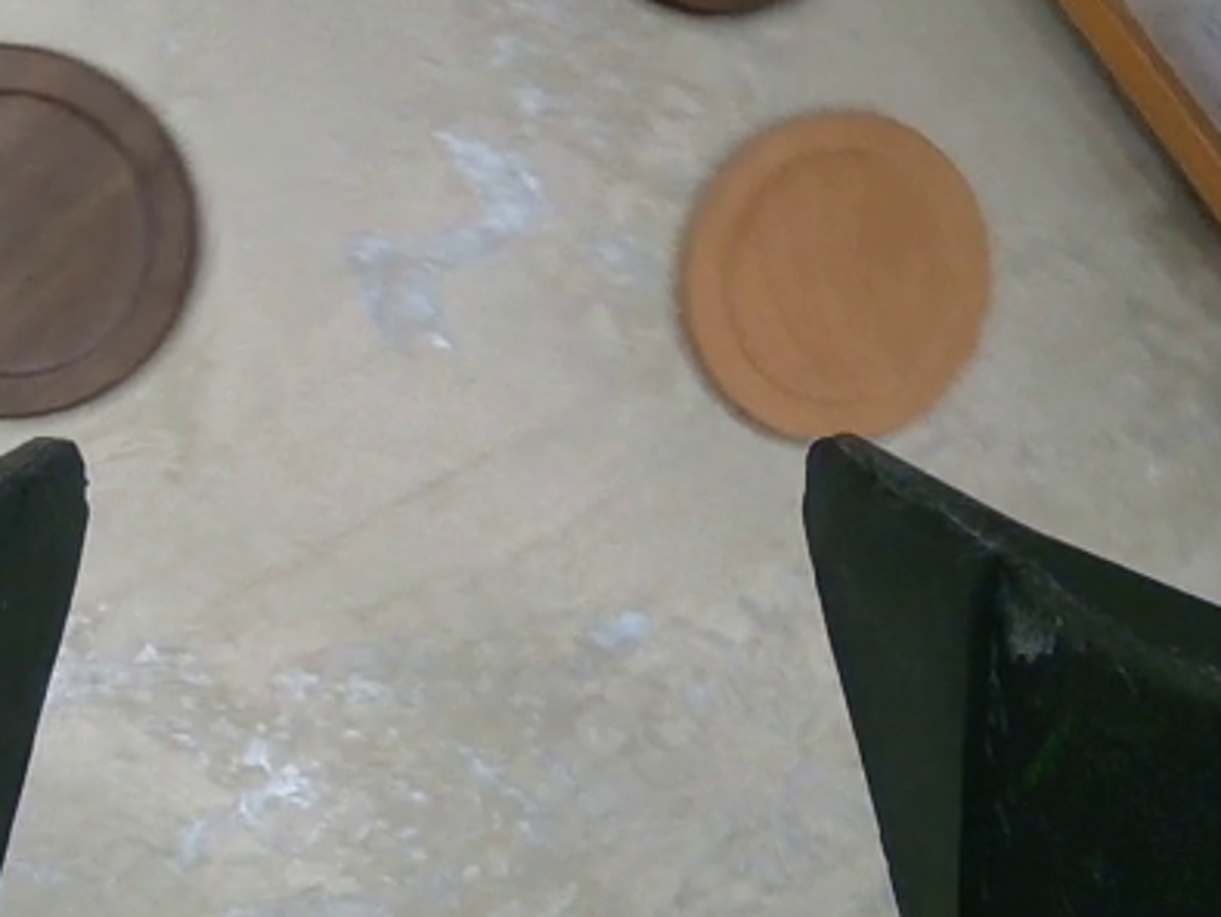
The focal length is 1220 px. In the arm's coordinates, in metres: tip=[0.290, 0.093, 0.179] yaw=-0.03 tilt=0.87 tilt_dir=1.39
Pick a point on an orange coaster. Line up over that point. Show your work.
Orange coaster: at (832, 274)
Going straight down, the gripper lands at: (335, 367)
Error right in the image ~ 0.135 m
Error up in the image ~ 0.024 m
Image right, in the arm's axes = (cos(yaw), sin(yaw)) = (cos(-0.03), sin(-0.03)) = (1.000, -0.030)
Image up, in the arm's axes = (-sin(yaw), cos(yaw)) = (0.030, 1.000)
Move = error right * image right + error up * image up = 0.135 * (1.000, -0.030) + 0.024 * (0.030, 1.000) = (0.136, 0.020) m
Goal = tip + move = (0.290, 0.093) + (0.136, 0.020) = (0.426, 0.113) m
Distance to move = sqrt(0.136**2 + 0.020**2) = 0.137 m
Lined up to begin with (within 0.02 m)? 0.137 >= 0.02, so no
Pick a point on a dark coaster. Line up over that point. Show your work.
Dark coaster: at (4, 230)
Going straight down, the gripper lands at: (335, 367)
Error right in the image ~ -0.080 m
Error up in the image ~ 0.035 m
Image right, in the arm's axes = (cos(yaw), sin(yaw)) = (cos(-0.03), sin(-0.03)) = (1.000, -0.030)
Image up, in the arm's axes = (-sin(yaw), cos(yaw)) = (0.030, 1.000)
Move = error right * image right + error up * image up = -0.080 * (1.000, -0.030) + 0.035 * (0.030, 1.000) = (-0.079, 0.037) m
Goal = tip + move = (0.290, 0.093) + (-0.079, 0.037) = (0.211, 0.130) m
Distance to move = sqrt((-0.079)**2 + 0.037**2) = 0.087 m
Lined up to begin with (within 0.02 m)? 0.087 >= 0.02, so no
